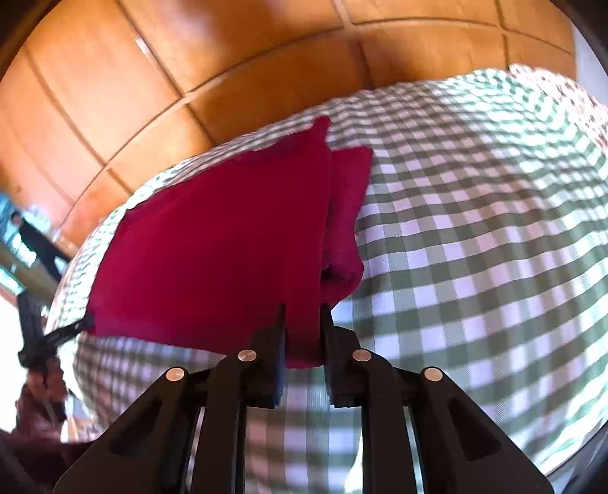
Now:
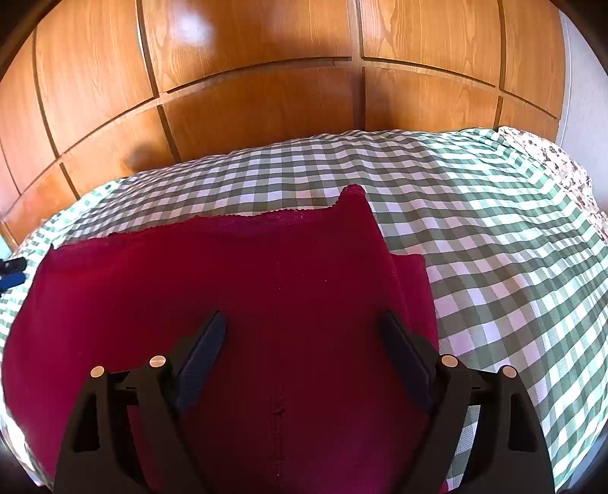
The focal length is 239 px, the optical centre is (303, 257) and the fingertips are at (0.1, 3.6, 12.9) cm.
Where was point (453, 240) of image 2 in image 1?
[434, 175]
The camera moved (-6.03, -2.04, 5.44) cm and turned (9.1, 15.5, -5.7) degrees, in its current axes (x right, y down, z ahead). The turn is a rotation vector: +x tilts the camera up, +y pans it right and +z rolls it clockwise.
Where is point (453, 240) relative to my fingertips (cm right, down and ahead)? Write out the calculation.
Same point in image 1: (434, 175)
Lens distortion: large, but it mostly cancels out here
Corrected for the turn = (434, 175) rotated by (-9.1, -15.5, 5.7) degrees = (361, 230)
Shift in x = 361 - 453 = -92 px
Pixels from centre = 361 - 303 = 58 px
Depth = (focal length * move right - pixels from centre * move ahead) / shift = (239 * (-6.03) - 58 * 5.44) / (-92) = (-1441.17 - 315.52) / (-92) = -1756.69 / (-92) = 19.1 cm
Right of the camera ≈ 14.2 cm
Down from the camera ≈ -1.6 cm
From the fingertips = (right, down, depth) - fingertips = (14.2, -1.6, 19.1) - (0.1, 3.6, 12.9) = (14.1, -5.2, 6.2) cm
Between the fingers? no
